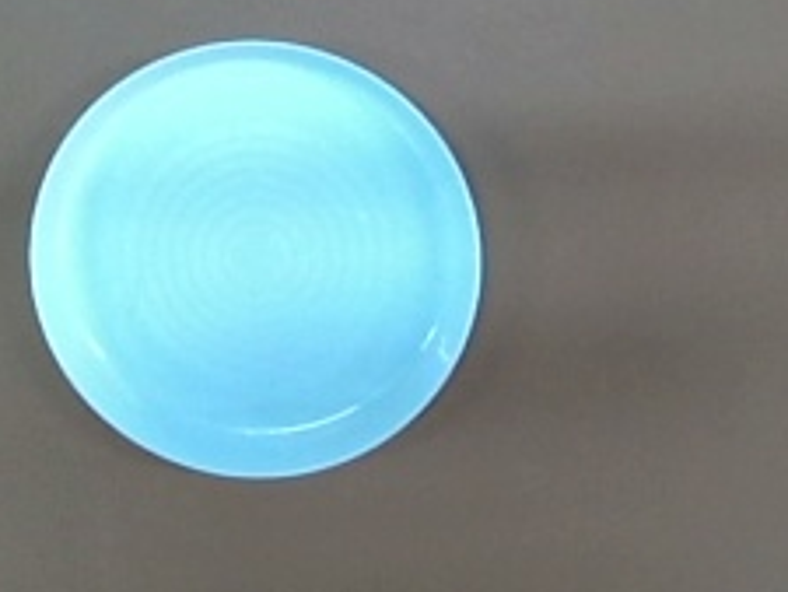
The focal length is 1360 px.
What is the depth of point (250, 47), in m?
0.543
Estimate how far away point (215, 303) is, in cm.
57.2
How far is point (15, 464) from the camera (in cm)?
59.1
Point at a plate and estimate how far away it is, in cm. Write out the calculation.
Position in the image: (257, 267)
Edges: (98, 101), (415, 418)
Size in the image = sqrt((415 - 98)^2 + (418 - 101)^2) = 448 px
Real size ≈ 18.6 cm
Depth = focal length * real size / size in the image = 1360 * 18.6 / 448 = 56.5 cm
